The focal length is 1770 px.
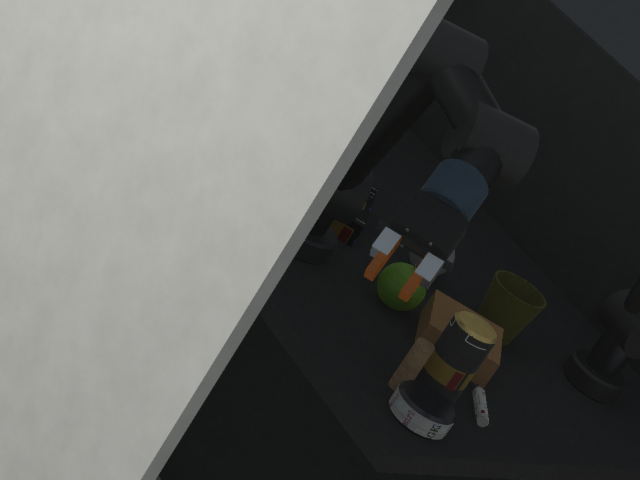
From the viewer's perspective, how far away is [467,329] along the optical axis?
2295 mm

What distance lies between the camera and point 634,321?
259.6cm

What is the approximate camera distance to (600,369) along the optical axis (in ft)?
8.68

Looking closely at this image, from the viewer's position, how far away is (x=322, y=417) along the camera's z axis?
3335 millimetres

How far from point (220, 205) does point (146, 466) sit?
0.30 meters

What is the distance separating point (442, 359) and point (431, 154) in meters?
0.95

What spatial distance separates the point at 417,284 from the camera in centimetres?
215.9

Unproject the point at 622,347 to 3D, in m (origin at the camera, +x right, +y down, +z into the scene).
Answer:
(0.445, 0.158, 2.611)

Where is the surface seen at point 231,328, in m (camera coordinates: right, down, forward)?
(-0.092, 0.092, 1.853)

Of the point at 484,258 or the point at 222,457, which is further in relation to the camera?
the point at 222,457

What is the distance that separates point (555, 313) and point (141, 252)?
106.5 cm

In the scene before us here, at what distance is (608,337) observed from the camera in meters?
2.63

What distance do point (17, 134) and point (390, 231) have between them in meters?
0.48

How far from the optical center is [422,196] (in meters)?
2.21

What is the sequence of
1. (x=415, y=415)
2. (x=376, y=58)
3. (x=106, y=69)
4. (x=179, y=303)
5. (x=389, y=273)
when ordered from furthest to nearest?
(x=389, y=273)
(x=415, y=415)
(x=106, y=69)
(x=179, y=303)
(x=376, y=58)

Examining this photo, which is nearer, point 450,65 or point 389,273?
point 450,65

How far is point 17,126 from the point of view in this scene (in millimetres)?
2190

